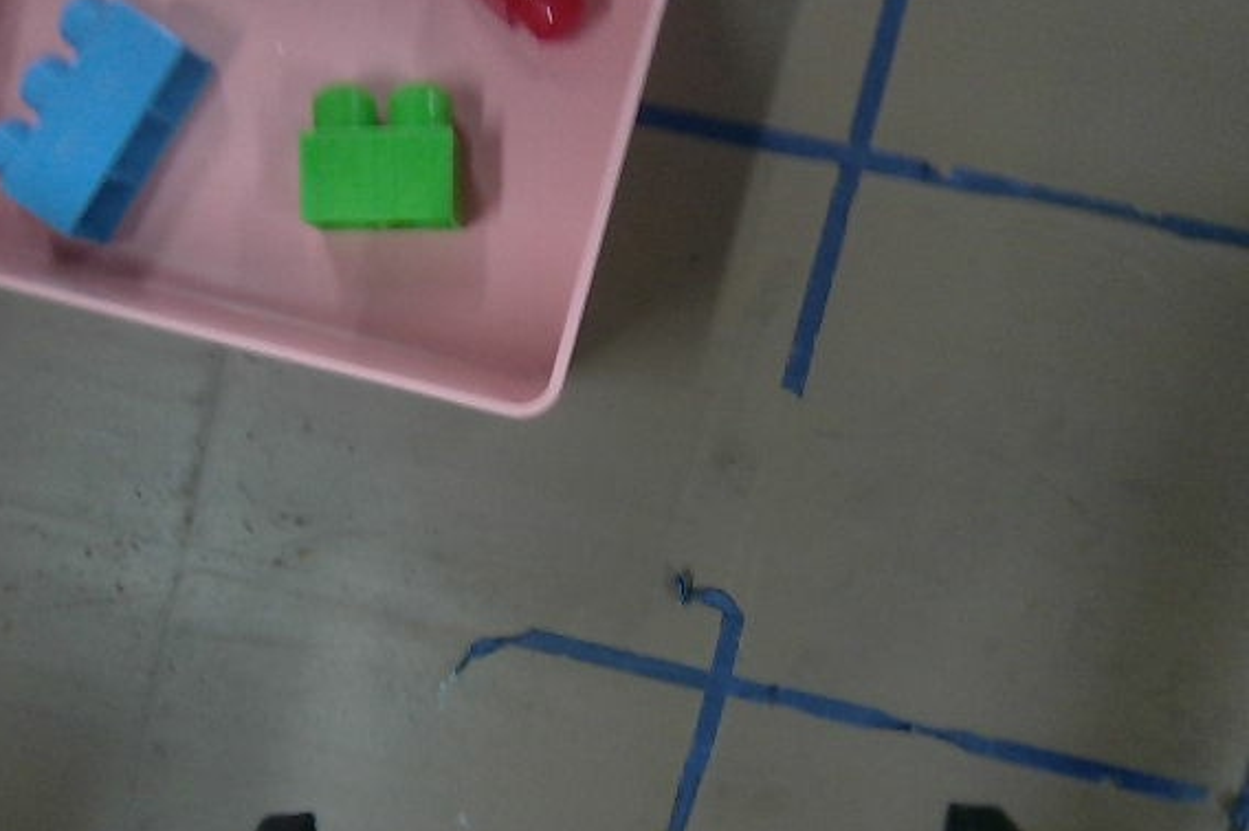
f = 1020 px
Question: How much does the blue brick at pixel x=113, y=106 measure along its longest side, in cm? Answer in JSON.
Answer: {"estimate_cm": 9.3}

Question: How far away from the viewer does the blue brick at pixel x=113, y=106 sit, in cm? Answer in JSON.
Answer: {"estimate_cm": 41.7}

